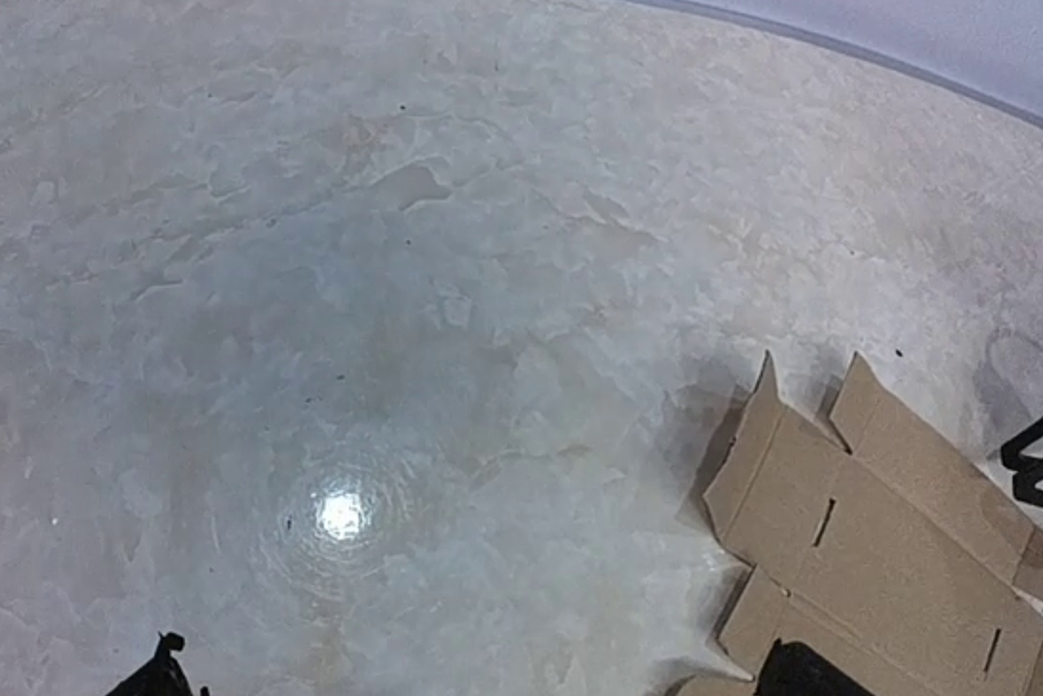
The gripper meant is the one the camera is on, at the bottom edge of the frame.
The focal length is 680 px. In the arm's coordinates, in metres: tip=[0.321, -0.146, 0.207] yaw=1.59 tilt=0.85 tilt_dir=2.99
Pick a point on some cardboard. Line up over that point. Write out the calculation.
Cardboard: pixel (893, 559)
Going straight down, the gripper lands at: (391, 647)
Offset right in the picture: about 0.287 m
Offset up in the picture: about 0.022 m
Picture right, in the arm's axes = (cos(yaw), sin(yaw)) = (cos(1.59), sin(1.59)) = (-0.019, 1.000)
Picture up, in the arm's axes = (-sin(yaw), cos(yaw)) = (-1.000, -0.019)
Move = offset right * picture right + offset up * picture up = 0.287 * (-0.019, 1.000) + 0.022 * (-1.000, -0.019) = (-0.027, 0.287) m
Goal = tip + move = (0.321, -0.146) + (-0.027, 0.287) = (0.294, 0.141) m
Distance to move = sqrt((-0.027)^2 + 0.287^2) = 0.288 m
Lined up before the move (within 0.02 m)? 0.288 >= 0.02, so no
